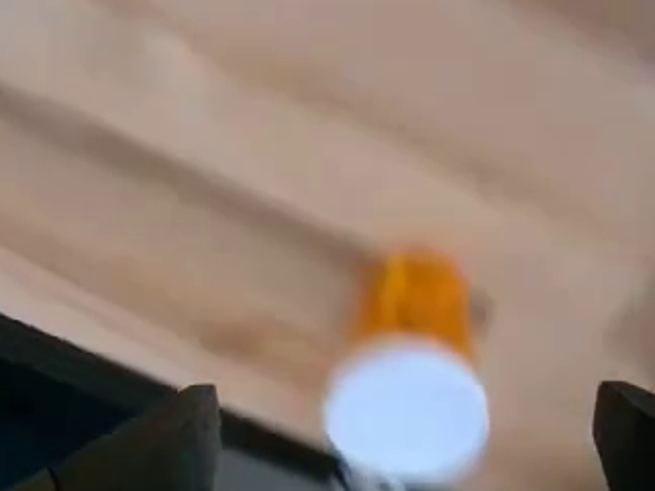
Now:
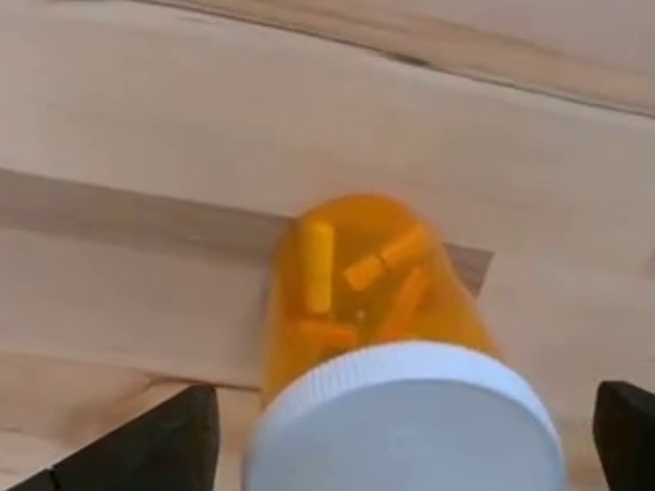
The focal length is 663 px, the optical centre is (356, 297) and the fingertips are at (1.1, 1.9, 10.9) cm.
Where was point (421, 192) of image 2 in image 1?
[462, 255]
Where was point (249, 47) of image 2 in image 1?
[384, 149]
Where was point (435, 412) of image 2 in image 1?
[431, 384]
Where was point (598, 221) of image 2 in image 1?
[569, 303]
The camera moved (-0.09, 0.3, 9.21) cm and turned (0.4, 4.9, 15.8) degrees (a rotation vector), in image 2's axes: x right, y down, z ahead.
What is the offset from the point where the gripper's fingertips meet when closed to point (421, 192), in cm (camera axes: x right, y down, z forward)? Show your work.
Same point in image 1: (462, 255)
Lens distortion: small
With the camera's turn undone = (462, 255) rotated by (-0.4, -4.9, -15.8) degrees = (391, 241)
Parallax in y = 241 − 192 = 49 px
Pixels from centre = 241 − 297 = -56 px
Depth = (focal length × move down − pixels from centre × move ahead) / parallax = (663 × 0.3 − (-56) × 9.21) / 49 = (198.9 − (-515.76)) / 49 = 714.66 / 49 = 14.6 cm
Right of the camera = (x − centre x) × depth / focal length = (421 − 356) × 14.6 / 663 = 1.4 cm
Down from the camera = (y − centre y) × depth / focal length = (192 − 297) × 14.6 / 663 = -2.3 cm
From the fingertips = (right, down, depth) − fingertips = (1.4, -2.3, 14.6) − (1.1, 1.9, 10.9) = (0.3, -4.2, 3.7) cm
Between the fingers? no
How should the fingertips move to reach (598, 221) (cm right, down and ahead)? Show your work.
Same point in image 1: (569, 303)
Lens distortion: small
With the camera's turn undone = (569, 303) rotated by (-0.4, -4.9, -15.8) degrees = (503, 258)
Parallax in x = 503 − 598 = -95 px
Pixels from centre = 503 − 356 = 147 px
Depth = (focal length × move right − pixels from centre × move ahead) / parallax = (663 × (-0.09) − 147 × 9.21) / (-95) = (-59.67 − 1353.87) / (-95) = -1413.54 / (-95) = 14.9 cm
Right of the camera = (x − centre x) × depth / focal length = (598 − 356) × 14.9 / 663 = 5.4 cm
Down from the camera = (y − centre y) × depth / focal length = (221 − 297) × 14.9 / 663 = -1.7 cm
From the fingertips = (right, down, depth) − fingertips = (5.4, -1.7, 14.9) − (1.1, 1.9, 10.9) = (4.3, -3.6, 4.0) cm
Between the fingers? no
